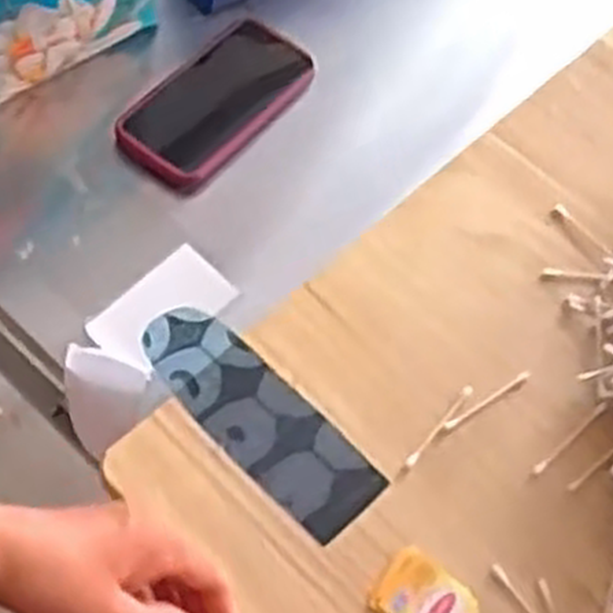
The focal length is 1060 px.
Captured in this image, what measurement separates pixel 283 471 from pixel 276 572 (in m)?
0.065

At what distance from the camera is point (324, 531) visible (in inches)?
25.12

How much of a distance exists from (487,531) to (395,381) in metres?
0.109

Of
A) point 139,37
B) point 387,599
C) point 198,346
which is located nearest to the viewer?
point 387,599

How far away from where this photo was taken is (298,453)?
66.2cm

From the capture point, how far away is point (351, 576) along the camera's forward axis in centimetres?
62.4

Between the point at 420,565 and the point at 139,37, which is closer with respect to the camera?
the point at 420,565

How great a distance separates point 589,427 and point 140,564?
327mm

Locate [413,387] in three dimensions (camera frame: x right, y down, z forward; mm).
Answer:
(68, 53, 699)

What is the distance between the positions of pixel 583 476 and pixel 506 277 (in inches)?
5.90

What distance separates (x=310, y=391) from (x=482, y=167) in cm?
23.1

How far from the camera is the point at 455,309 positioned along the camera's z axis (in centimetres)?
73.4

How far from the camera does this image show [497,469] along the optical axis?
0.680m

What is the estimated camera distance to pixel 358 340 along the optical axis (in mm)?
709

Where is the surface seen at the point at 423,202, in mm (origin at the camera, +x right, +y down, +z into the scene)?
(83, -75, 787)

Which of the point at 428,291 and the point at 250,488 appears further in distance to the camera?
the point at 428,291

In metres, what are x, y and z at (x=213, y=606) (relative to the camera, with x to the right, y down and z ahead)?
(-0.050, 0.160, 0.556)

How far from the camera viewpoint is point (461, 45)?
4.267 feet

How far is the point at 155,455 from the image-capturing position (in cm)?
64.3

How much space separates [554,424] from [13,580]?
374mm

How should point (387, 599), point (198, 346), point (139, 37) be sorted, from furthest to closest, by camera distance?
point (139, 37)
point (198, 346)
point (387, 599)

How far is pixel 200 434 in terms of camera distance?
2.131 ft

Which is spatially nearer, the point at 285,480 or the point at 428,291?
the point at 285,480
